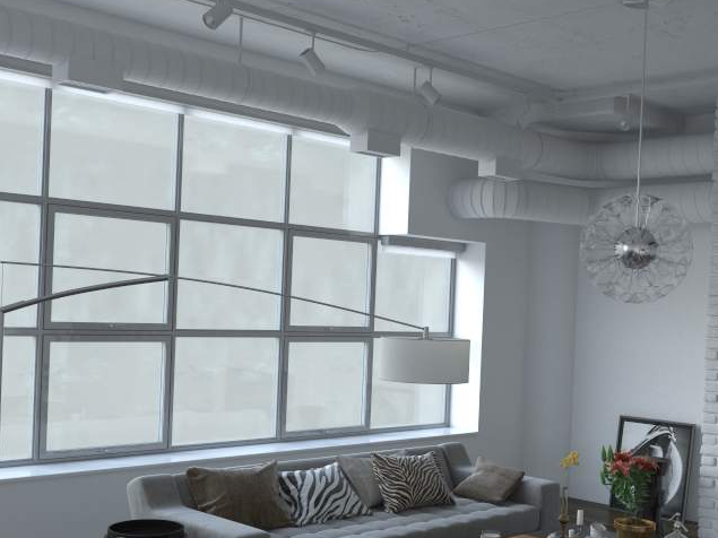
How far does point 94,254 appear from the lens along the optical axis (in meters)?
22.3

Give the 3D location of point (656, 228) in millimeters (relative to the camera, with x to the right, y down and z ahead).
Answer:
(1417, -192, 4722)

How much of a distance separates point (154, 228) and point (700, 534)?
60.8 ft

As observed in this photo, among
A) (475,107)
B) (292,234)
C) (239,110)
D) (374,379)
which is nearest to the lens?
(239,110)

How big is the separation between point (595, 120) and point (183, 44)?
3175mm

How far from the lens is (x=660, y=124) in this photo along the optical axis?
305 inches

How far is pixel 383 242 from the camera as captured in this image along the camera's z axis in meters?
7.86

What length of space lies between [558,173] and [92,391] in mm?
16139

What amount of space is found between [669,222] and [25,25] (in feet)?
16.0

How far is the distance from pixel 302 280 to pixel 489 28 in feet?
70.9

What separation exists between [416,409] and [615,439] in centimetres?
2209

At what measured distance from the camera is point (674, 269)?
5.03 metres

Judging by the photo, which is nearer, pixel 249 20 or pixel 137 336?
pixel 249 20

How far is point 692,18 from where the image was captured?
17.6ft

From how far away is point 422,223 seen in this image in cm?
776

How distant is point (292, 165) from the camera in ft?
90.9

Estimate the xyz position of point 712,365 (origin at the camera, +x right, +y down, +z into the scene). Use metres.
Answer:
(2.54, 0.69, 7.05)

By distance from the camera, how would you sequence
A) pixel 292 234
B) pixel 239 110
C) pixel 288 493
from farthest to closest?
1. pixel 292 234
2. pixel 239 110
3. pixel 288 493

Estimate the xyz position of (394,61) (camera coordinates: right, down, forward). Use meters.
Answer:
(0.23, -1.37, 6.69)

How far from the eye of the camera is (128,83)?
20.6 ft

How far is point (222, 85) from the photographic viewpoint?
5.64 m

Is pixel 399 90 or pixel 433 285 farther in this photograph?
pixel 433 285

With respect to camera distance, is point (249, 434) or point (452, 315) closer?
point (452, 315)
